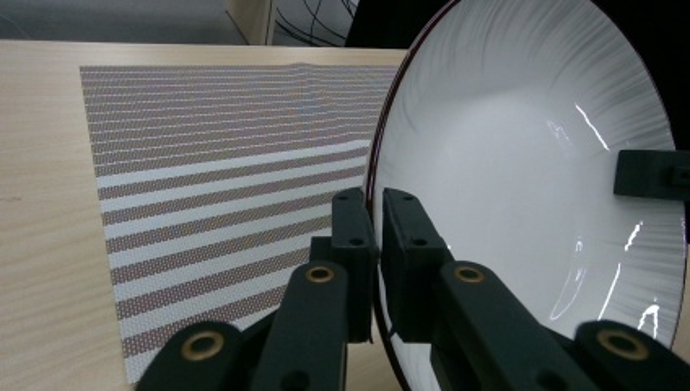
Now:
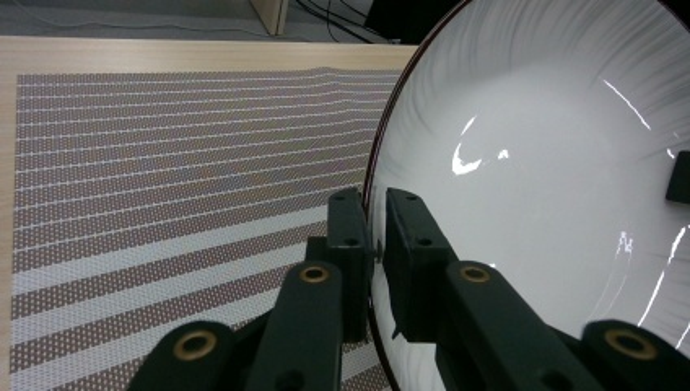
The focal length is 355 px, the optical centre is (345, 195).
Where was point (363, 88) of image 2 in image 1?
[332, 78]
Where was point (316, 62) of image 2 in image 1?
[294, 60]
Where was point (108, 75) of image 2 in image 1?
[139, 67]
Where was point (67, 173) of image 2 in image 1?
[119, 126]
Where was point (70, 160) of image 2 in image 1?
[120, 118]
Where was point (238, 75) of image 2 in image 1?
[234, 68]
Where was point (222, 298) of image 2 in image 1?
[230, 200]
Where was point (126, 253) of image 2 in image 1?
[163, 172]
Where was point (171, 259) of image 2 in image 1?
[194, 177]
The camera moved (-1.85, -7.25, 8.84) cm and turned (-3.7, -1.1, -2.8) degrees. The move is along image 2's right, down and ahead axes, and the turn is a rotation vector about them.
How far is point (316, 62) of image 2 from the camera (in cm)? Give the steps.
In image 1: (294, 60)
Lens distortion: small
With the camera's turn undone = (294, 60) rotated by (3.7, 1.1, 2.8) degrees = (307, 31)
Parallax in y = 31 − 62 = -31 px
Pixels from centre = 31 − 195 = -164 px
Depth = (focal length × move down − pixels from centre × move ahead) ÷ parallax = (355 × (-7.25) − (-164) × 8.84) ÷ (-31) = (-2573.75 − (-1449.76)) ÷ (-31) = -1123.99 ÷ (-31) = 36.3 cm
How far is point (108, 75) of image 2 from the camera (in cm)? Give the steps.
In image 1: (139, 67)
Lens distortion: small
With the camera's turn undone = (139, 67) rotated by (3.7, 1.1, 2.8) degrees = (150, 32)
Parallax in y = 32 − 75 = -43 px
Pixels from centre = 32 − 195 = -163 px
Depth = (focal length × move down − pixels from centre × move ahead) ÷ parallax = (355 × (-7.25) − (-163) × 8.84) ÷ (-43) = (-2573.75 − (-1440.92)) ÷ (-43) = -1132.83 ÷ (-43) = 26.3 cm
